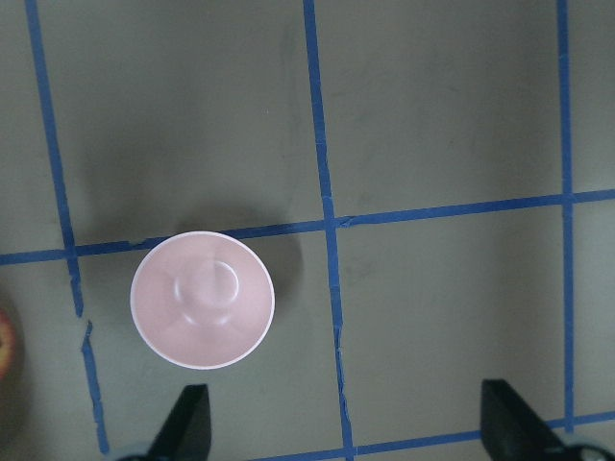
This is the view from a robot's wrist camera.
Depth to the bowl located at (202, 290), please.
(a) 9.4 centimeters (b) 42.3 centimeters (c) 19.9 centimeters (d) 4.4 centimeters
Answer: (b) 42.3 centimeters
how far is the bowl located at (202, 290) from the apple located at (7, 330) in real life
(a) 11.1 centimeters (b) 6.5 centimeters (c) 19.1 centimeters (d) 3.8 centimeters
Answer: (c) 19.1 centimeters
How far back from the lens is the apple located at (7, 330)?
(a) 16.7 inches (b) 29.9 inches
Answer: (a) 16.7 inches
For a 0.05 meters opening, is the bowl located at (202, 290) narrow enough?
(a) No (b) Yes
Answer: (a) No
